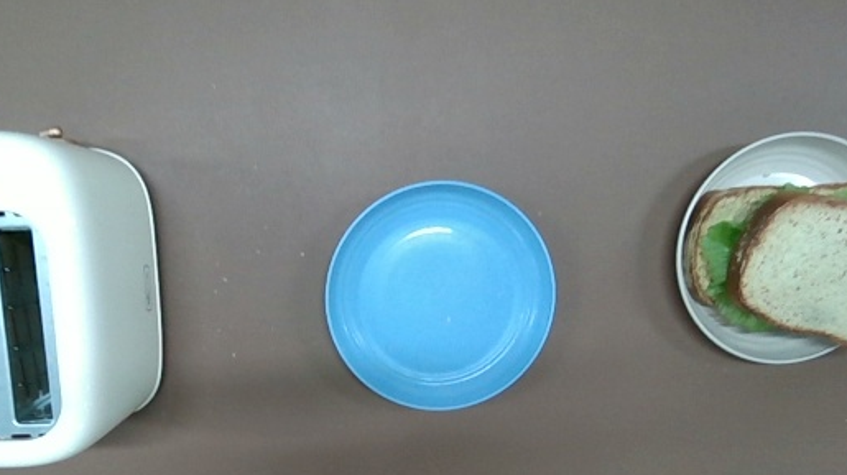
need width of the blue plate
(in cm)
To fit around the blue plate, the fingers should spread 19.8 cm.
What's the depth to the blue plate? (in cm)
The scene depth at the blue plate is 56.7 cm.
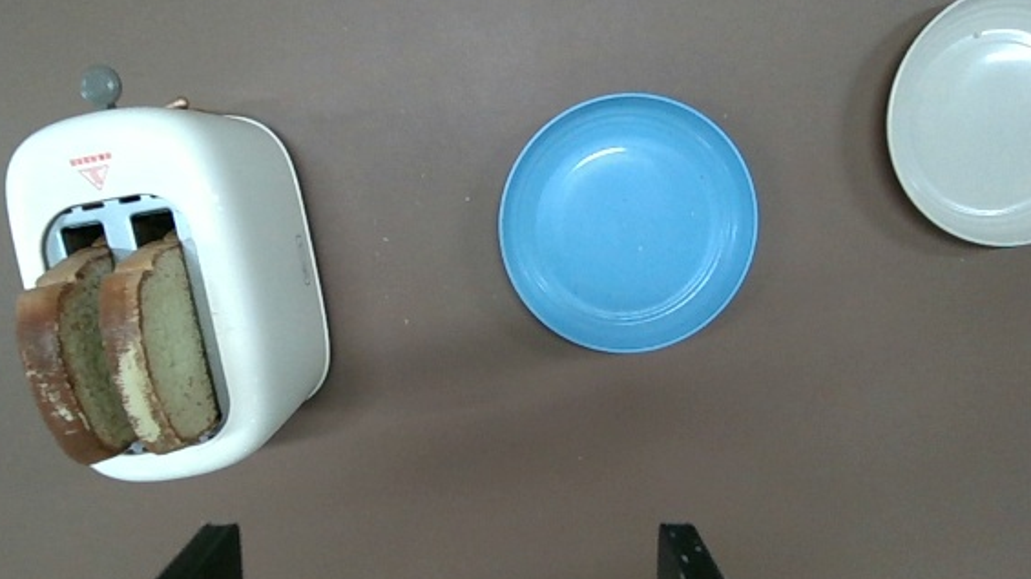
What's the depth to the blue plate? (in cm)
The scene depth at the blue plate is 55.8 cm.
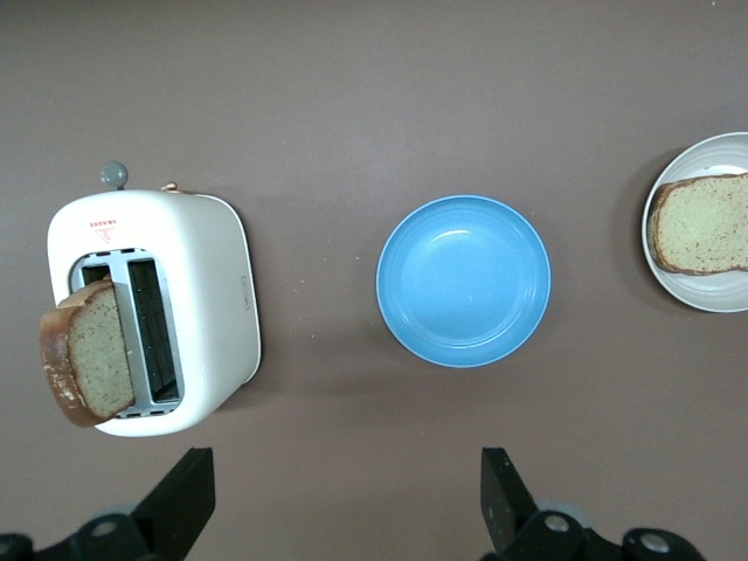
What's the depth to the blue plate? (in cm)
The scene depth at the blue plate is 53.5 cm.
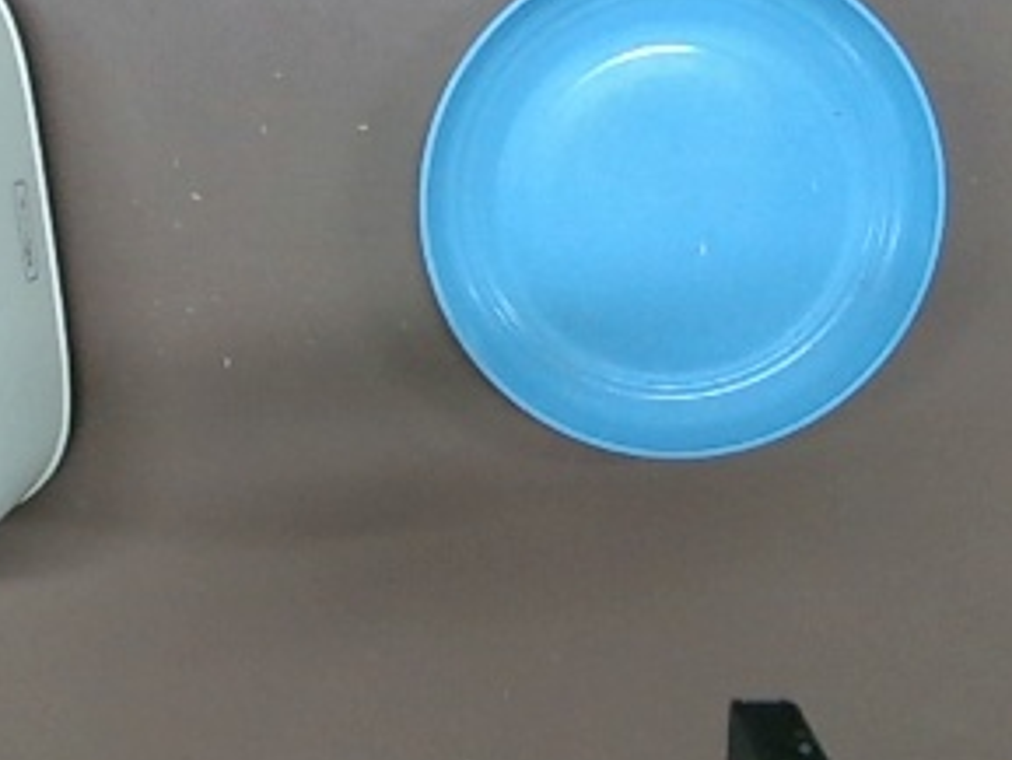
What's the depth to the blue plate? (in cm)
The scene depth at the blue plate is 53.2 cm.
